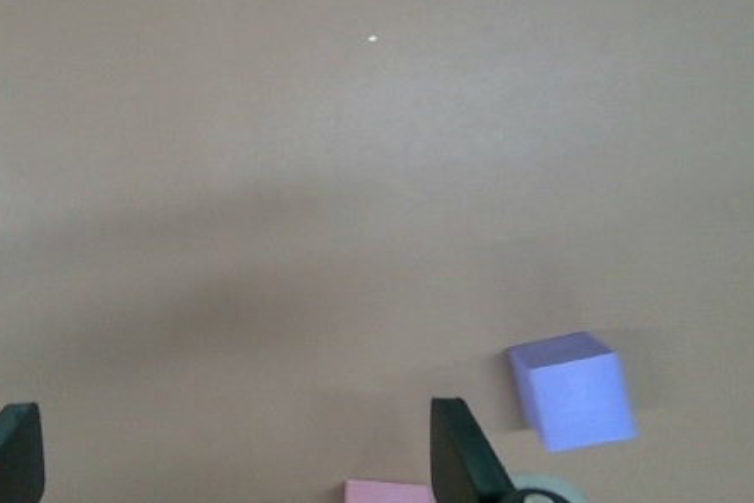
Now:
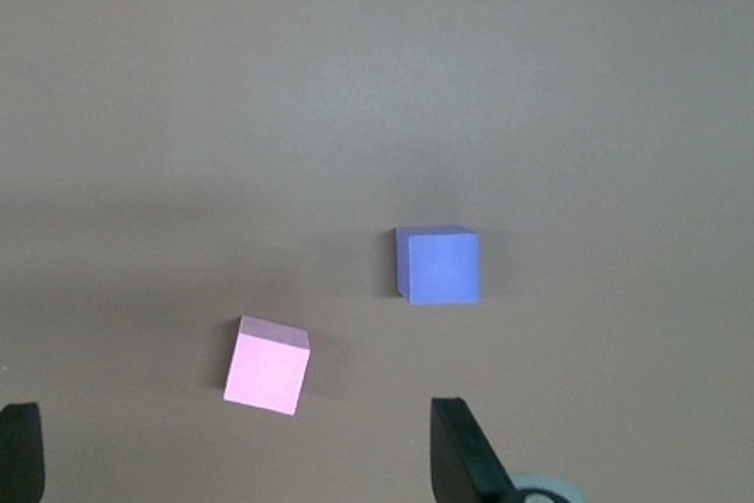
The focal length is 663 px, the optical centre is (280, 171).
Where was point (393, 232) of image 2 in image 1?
[507, 355]
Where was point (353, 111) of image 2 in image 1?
[430, 220]
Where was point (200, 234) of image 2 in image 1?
[280, 393]
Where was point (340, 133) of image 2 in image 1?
[419, 249]
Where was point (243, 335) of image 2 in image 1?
out of view
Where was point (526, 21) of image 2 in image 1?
[615, 73]
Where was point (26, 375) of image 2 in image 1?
out of view
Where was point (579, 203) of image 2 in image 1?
[730, 277]
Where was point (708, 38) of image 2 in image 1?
out of view
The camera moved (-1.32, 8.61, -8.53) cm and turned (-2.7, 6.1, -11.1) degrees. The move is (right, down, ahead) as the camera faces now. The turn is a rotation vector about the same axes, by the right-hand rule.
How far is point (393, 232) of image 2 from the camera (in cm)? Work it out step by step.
Same point in image 1: (507, 355)
Lens distortion: small
Corrected for the turn = (507, 355) rotated by (2.7, -6.1, 11.1) degrees = (394, 349)
Parallax in y = 349 - 232 = 117 px
Pixels from centre = 349 - 171 = 178 px
Depth = (focal length · move down - pixels from centre · move ahead) / parallax = (663 · 8.61 - 178 · (-8.53)) / 117 = (5708.43 - (-1518.34)) / 117 = 7226.77 / 117 = 61.8 cm
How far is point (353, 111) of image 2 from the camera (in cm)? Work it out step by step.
Same point in image 1: (430, 220)
Lens distortion: small
Corrected for the turn = (430, 220) rotated by (2.7, -6.1, 11.1) degrees = (348, 209)
Parallax in y = 209 - 111 = 98 px
Pixels from centre = 209 - 171 = 38 px
Depth = (focal length · move down - pixels from centre · move ahead) / parallax = (663 · 8.61 - 38 · (-8.53)) / 98 = (5708.43 - (-324.14)) / 98 = 6032.57 / 98 = 61.6 cm
